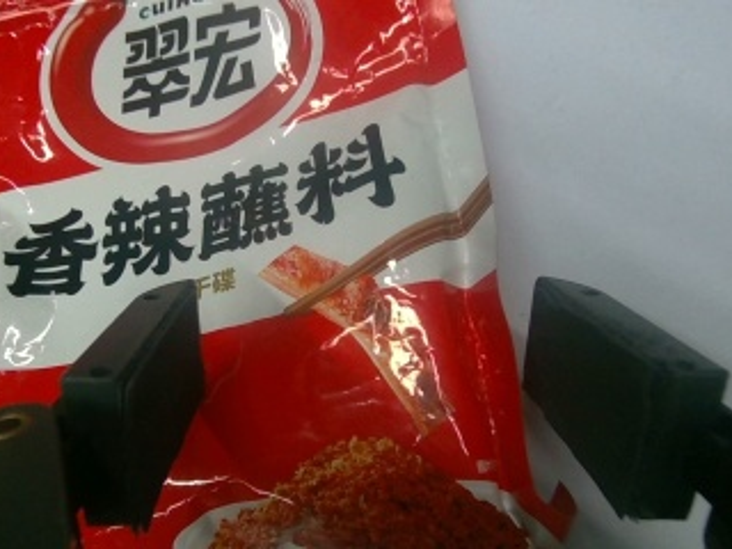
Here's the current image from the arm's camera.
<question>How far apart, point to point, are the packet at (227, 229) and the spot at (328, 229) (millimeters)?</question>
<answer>28 mm</answer>
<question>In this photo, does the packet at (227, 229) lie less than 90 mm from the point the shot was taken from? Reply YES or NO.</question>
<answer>NO</answer>
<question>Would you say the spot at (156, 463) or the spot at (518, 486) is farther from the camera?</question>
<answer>the spot at (518, 486)</answer>
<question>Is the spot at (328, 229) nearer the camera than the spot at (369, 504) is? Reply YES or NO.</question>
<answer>NO</answer>
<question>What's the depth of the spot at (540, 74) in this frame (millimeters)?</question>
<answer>135 mm</answer>
